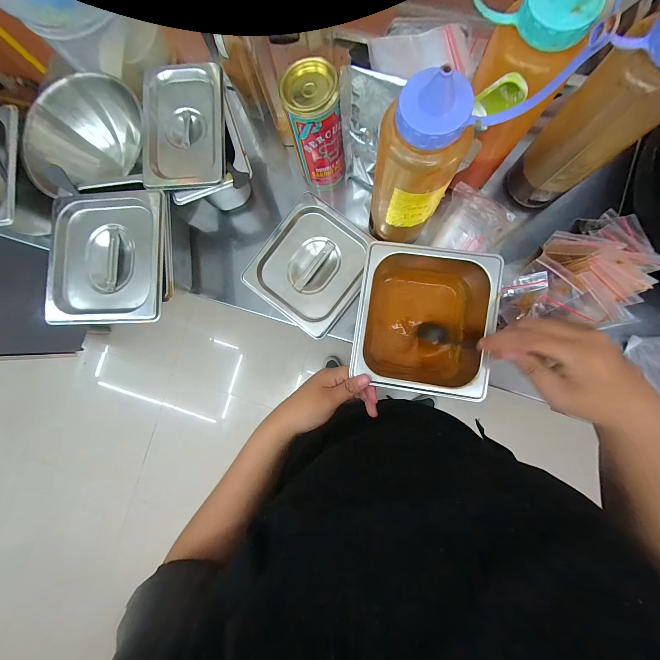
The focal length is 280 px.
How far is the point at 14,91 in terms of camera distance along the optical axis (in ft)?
3.200

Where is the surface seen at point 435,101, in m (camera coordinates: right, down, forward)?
(0.085, -0.183, 0.227)

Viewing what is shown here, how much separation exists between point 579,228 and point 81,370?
1660 millimetres

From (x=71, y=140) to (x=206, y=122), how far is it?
22.8 cm

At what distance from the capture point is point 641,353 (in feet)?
1.280

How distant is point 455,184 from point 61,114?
0.584 metres

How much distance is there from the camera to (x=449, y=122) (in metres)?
0.228

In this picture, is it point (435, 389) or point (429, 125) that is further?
point (435, 389)

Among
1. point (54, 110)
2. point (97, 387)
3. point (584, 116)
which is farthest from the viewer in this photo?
point (97, 387)

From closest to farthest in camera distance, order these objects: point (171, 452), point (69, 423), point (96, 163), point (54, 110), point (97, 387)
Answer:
point (54, 110) < point (96, 163) < point (69, 423) < point (97, 387) < point (171, 452)

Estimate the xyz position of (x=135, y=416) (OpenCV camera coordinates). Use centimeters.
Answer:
(-101.1, 44.8, 147.3)

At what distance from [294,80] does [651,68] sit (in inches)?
12.93

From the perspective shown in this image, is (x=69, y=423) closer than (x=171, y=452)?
Yes

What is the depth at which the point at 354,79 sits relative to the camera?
0.984ft

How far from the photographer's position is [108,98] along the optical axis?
0.416 m

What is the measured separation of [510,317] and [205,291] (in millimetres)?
502

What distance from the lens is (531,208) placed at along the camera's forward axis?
42.3 cm

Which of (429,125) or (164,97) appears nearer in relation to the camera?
(429,125)

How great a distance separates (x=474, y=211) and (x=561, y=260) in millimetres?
133

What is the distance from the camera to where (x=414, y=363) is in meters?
0.417

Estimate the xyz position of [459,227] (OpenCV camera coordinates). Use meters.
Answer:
(0.189, -0.149, 0.413)

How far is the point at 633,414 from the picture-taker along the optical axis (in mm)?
210

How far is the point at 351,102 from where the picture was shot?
1.064ft
